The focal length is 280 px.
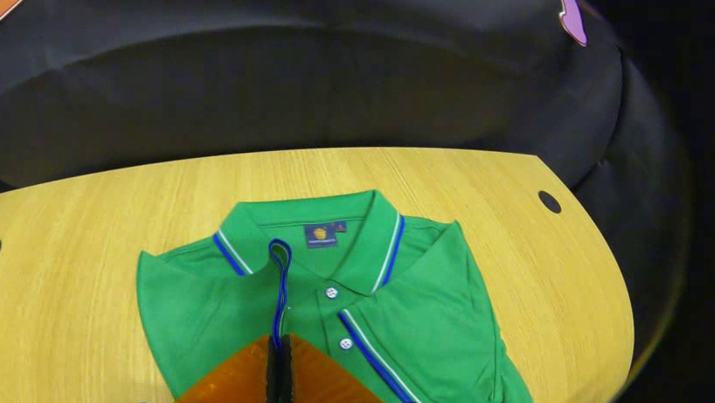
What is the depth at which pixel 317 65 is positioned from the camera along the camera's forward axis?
10.26 inches

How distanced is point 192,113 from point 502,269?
0.378 metres

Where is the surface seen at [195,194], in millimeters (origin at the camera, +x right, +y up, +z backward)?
(-165, 11, -251)

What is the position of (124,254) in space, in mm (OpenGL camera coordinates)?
(-205, -50, -179)

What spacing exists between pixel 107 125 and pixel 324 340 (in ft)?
1.114

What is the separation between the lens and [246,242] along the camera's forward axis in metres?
0.210

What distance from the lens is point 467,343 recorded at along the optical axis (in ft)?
0.595

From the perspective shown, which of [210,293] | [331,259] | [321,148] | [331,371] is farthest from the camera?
[321,148]

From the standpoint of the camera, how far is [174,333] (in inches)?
5.60

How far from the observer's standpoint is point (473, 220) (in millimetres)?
299

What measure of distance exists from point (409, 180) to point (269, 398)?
11.76 inches

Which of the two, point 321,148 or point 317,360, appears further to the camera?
point 321,148

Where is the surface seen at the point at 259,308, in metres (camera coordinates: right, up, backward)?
(-0.066, -0.085, -0.171)

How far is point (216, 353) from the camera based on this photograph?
0.459 ft

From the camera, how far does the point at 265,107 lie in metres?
0.281

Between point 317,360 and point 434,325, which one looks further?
point 434,325

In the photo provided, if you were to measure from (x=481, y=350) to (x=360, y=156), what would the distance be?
27.9 cm

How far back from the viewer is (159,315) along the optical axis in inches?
5.85

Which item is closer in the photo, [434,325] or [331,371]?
[331,371]

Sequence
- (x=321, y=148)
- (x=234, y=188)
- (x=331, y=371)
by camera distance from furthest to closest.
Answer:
(x=321, y=148) > (x=234, y=188) > (x=331, y=371)

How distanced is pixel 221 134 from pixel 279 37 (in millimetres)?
145

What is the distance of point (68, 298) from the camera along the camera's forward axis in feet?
0.414

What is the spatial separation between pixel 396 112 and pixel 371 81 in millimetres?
62
